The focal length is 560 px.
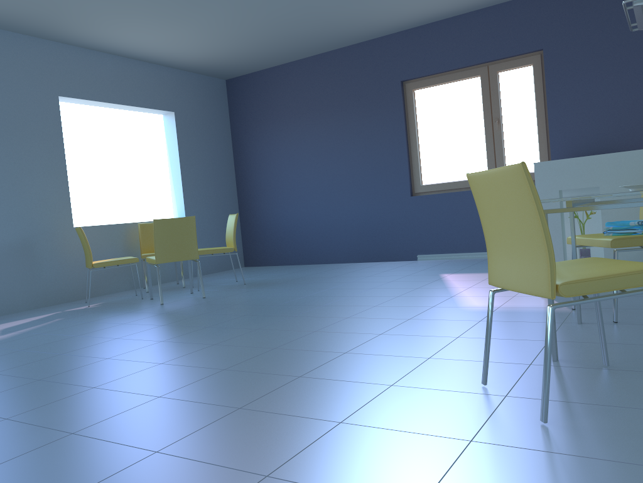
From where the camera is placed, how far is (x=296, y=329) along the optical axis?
305 centimetres

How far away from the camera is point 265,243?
7284 mm

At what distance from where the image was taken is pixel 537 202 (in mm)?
1470

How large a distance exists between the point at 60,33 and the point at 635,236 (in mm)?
5031

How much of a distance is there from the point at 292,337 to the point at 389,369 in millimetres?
832

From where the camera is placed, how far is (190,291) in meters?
5.11

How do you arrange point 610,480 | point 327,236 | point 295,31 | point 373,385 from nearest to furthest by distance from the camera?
1. point 610,480
2. point 373,385
3. point 295,31
4. point 327,236

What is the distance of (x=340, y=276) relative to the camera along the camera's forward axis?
5.37 metres

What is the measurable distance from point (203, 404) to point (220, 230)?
5.36 metres

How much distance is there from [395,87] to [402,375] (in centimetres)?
467

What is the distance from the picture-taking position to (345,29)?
5.81 m

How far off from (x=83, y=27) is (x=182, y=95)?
173 cm

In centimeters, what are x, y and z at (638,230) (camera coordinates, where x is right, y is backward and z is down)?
(147, -258, -5)

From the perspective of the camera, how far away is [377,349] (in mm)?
2446

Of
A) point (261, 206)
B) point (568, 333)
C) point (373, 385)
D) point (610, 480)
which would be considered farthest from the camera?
point (261, 206)

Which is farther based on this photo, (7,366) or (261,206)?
(261,206)

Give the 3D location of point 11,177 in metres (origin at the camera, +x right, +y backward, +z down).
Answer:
(-2.74, -4.93, -0.56)

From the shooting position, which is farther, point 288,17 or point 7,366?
point 288,17

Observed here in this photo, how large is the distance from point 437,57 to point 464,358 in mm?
4415

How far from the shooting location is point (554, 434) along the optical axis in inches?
55.9

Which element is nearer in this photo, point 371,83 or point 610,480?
point 610,480

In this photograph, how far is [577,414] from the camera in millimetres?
1529

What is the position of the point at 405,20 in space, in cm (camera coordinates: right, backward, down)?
(86, -570, -226)
